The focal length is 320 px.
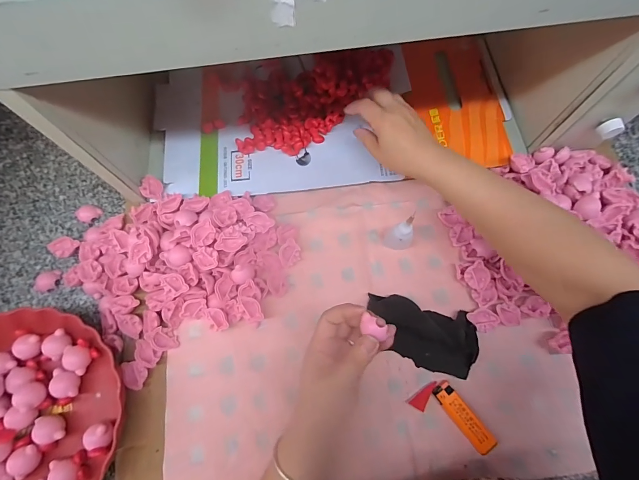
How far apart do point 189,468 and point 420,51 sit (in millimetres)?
652

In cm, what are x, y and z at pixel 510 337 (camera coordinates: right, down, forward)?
(23.6, 12.0, 39.4)

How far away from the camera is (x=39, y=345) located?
1.252 feet

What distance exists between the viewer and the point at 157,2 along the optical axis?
0.207 meters

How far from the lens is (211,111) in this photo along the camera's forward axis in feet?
1.590

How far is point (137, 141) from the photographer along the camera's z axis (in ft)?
1.437

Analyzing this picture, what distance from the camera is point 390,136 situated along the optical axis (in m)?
0.365

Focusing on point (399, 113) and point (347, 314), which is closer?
point (347, 314)

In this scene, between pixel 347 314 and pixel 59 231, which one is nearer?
pixel 347 314

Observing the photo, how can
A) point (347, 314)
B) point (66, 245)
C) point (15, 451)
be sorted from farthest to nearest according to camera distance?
1. point (66, 245)
2. point (15, 451)
3. point (347, 314)

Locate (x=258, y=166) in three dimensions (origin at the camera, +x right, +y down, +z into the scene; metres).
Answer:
(-0.087, -0.105, 0.458)

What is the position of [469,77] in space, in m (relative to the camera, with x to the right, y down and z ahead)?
(0.235, -0.254, 0.499)

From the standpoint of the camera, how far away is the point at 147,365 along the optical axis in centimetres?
37.7

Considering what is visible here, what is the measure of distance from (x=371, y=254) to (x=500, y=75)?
34.6 cm

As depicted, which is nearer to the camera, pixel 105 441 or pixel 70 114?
pixel 70 114

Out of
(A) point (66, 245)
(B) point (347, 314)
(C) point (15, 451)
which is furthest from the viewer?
(A) point (66, 245)

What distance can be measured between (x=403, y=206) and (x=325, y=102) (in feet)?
0.621

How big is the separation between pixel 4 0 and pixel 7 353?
1.244ft

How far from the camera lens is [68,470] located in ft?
1.145

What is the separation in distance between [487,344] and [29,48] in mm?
521

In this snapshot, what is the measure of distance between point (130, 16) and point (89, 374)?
38.7cm

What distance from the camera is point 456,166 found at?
344mm

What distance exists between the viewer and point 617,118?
0.385 m
